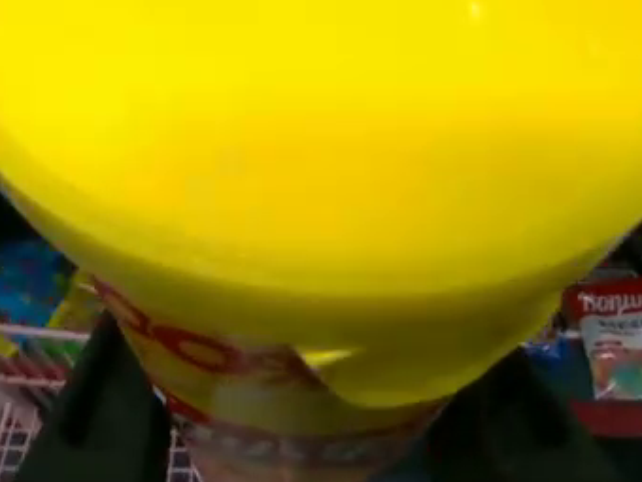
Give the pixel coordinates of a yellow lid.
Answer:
[340,159]

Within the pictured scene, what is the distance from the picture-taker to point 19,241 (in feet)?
3.101

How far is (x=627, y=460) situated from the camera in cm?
112.4

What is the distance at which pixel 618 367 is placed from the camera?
802mm

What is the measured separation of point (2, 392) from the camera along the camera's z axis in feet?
2.149

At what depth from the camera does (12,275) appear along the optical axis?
2.963 feet
